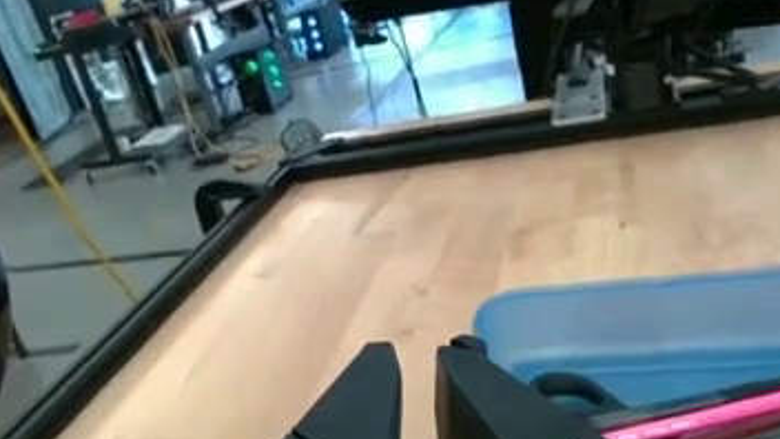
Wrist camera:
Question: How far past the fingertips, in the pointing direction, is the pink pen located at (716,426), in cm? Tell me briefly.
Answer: Approx. 15.7 cm.

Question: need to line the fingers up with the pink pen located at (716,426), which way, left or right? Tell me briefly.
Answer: Right, no doubt.

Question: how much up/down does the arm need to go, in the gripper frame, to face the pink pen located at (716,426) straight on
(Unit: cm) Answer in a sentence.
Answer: Offset is 12.0 cm down.

